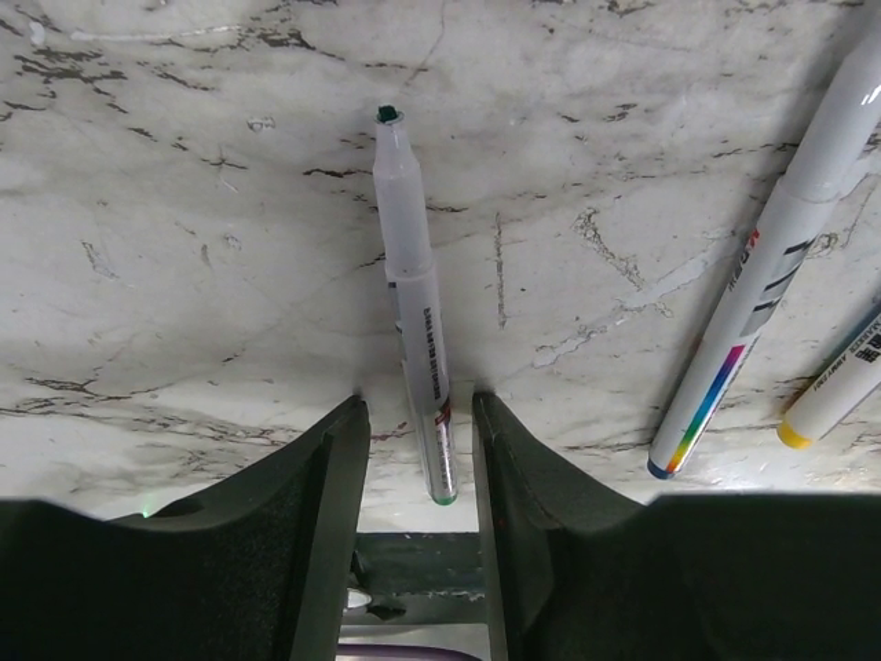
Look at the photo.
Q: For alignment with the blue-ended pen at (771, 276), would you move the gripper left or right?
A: right
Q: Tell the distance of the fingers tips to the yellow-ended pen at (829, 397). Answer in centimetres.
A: 10.5 centimetres
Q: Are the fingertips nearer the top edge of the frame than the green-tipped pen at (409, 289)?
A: no
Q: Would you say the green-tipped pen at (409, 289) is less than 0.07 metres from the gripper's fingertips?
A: yes
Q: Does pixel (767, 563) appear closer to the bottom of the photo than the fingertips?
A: yes
